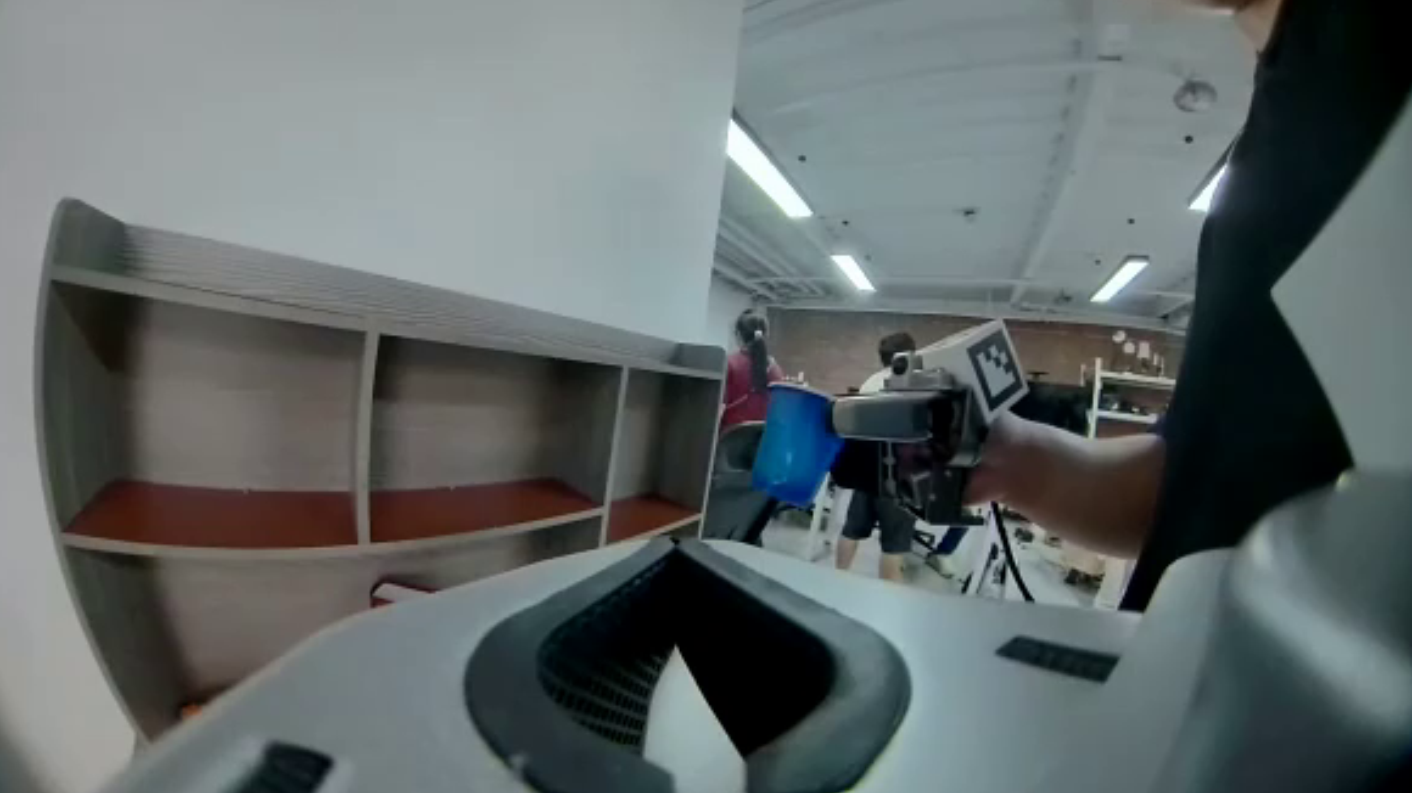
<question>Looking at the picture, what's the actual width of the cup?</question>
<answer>approximately 51 mm</answer>
